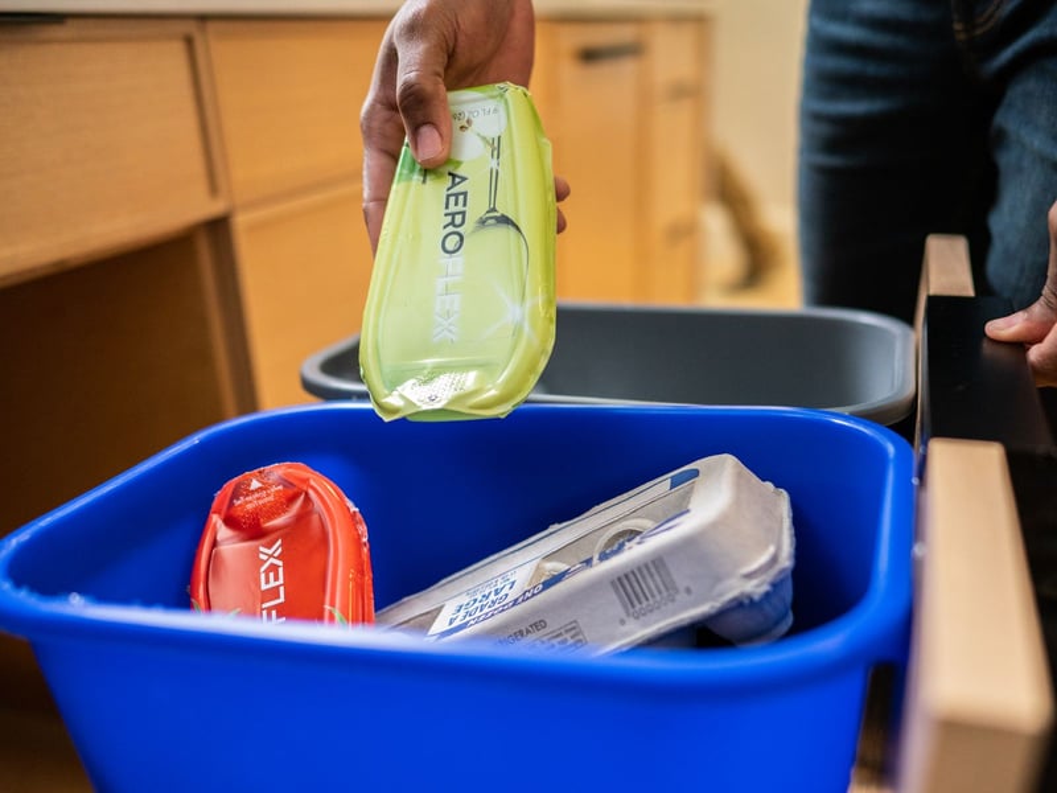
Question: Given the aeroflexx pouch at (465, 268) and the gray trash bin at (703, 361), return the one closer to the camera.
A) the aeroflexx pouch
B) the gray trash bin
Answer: A

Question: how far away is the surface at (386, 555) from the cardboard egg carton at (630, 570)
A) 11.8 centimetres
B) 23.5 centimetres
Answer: B

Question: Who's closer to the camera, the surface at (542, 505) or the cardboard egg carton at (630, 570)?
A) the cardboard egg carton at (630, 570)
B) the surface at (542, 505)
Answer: A

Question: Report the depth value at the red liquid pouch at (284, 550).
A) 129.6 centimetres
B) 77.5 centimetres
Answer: B

